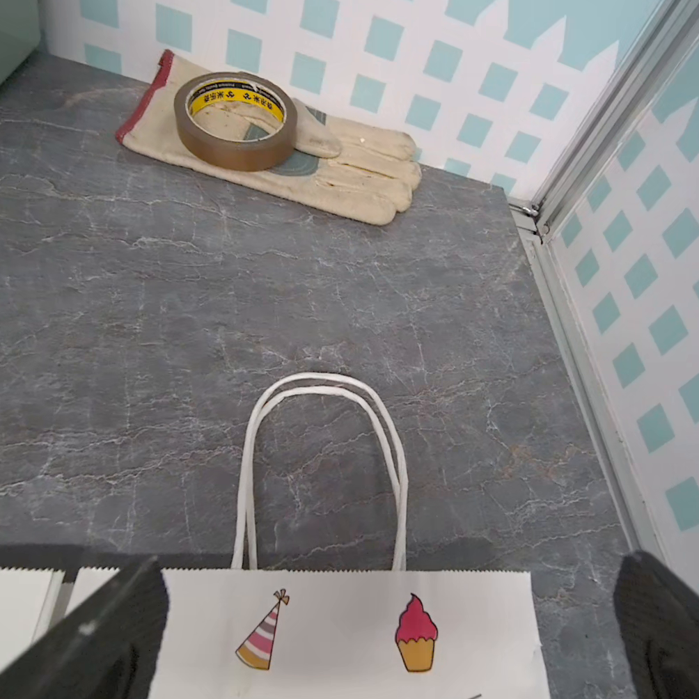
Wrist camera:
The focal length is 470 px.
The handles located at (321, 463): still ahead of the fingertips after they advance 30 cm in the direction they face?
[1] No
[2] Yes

[1]

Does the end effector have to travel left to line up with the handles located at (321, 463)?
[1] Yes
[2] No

[1]

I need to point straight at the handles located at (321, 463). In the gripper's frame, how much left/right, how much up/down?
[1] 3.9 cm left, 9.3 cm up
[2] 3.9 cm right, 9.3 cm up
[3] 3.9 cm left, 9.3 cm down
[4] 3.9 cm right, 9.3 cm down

[3]

